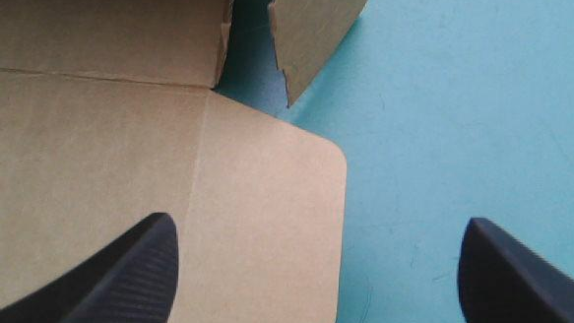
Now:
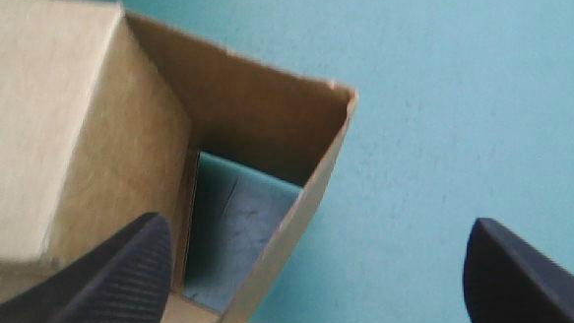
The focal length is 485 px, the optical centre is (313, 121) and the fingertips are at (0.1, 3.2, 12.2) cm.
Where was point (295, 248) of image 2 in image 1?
[340, 55]
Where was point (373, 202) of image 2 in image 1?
[421, 13]
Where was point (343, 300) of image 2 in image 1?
[390, 102]
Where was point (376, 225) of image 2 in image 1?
[424, 35]
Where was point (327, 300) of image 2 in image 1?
[374, 103]
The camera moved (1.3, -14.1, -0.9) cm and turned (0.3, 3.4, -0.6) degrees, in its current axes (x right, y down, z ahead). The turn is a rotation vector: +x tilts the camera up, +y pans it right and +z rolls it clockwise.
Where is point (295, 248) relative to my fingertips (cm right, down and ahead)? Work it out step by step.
In image 1: (340, 55)
Lens distortion: small
With the camera's turn undone = (340, 55) rotated by (-0.3, -3.4, 0.6) degrees = (312, 58)
Shift in y = 58 - 248 = -190 px
Pixels from centre = 58 - 121 = -63 px
Depth = (focal length * move down - pixels from centre * move ahead) / shift = (485 * (-14.1) - (-63) * (-0.9)) / (-190) = (-6838.5 - 56.7) / (-190) = -6895.2 / (-190) = 36.3 cm
Right of the camera = (x - centre x) * depth / focal length = (295 - 313) * 36.3 / 485 = -1.3 cm
Down from the camera = (y - centre y) * depth / focal length = (248 - 121) * 36.3 / 485 = 9.5 cm
Offset = (right, down, depth) - fingertips = (-1.3, 9.5, 36.3) - (0.1, 3.2, 12.2) = (-1.4, 6.3, 24.1) cm
Is that point where the fingertips would close? no
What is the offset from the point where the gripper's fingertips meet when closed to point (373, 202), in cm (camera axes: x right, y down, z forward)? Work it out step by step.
In image 1: (421, 13)
Lens distortion: small
With the camera's turn undone = (421, 13) rotated by (-0.3, -3.4, 0.6) degrees = (392, 18)
Shift in y = 18 - 202 = -184 px
Pixels from centre = 18 - 121 = -103 px
Depth = (focal length * move down - pixels from centre * move ahead) / shift = (485 * (-14.1) - (-103) * (-0.9)) / (-184) = (-6838.5 - 92.7) / (-184) = -6931.2 / (-184) = 37.7 cm
Right of the camera = (x - centre x) * depth / focal length = (373 - 313) * 37.7 / 485 = 4.7 cm
Down from the camera = (y - centre y) * depth / focal length = (202 - 121) * 37.7 / 485 = 6.3 cm
Offset = (right, down, depth) - fingertips = (4.7, 6.3, 37.7) - (0.1, 3.2, 12.2) = (4.6, 3.1, 25.5) cm
Is that point where the fingertips would close? no
